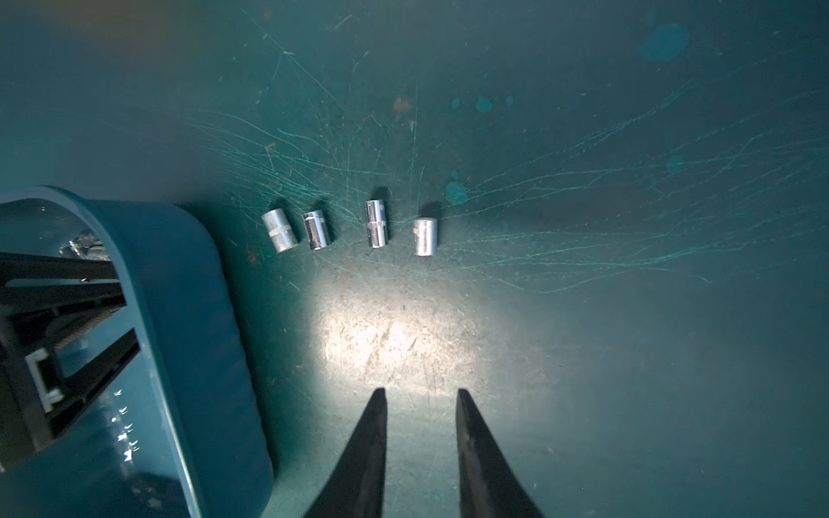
Question: Alignment to the small shiny chrome cylindrical socket at (274, 220), two components please: lateral and vertical.
Answer: Left 3.3 in, up 1.0 in

Question: What forward advance puts the fingertips level with the small shiny chrome cylindrical socket at (274, 220)?
Answer: 3.9 in

